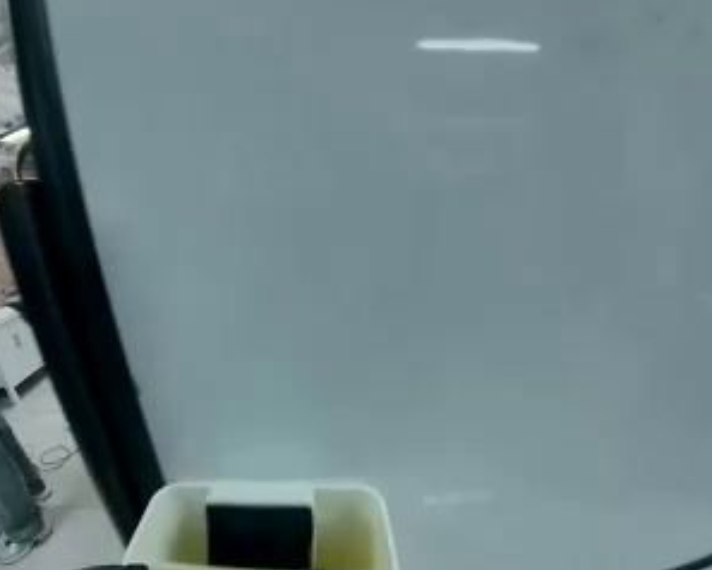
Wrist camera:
Which is the more faraway one, the surface at 73,365 or the surface at 473,449?

The surface at 473,449

What depth does the camera see the surface at 461,197 at? Report lengths in millimetres.

147 mm

How far is the surface at 466,535 located from the surface at 461,197? Report lengths in millimetres.

168 mm

Roughly how much farther back than the surface at 212,434 is the surface at 25,544? Report lengths in millimetres.

667 mm

Range to the surface at 358,197? Report lengths in millimetres.

143 mm

I'd like the distance from the camera to the surface at 466,535. Report lengths in millimetres.

176 mm

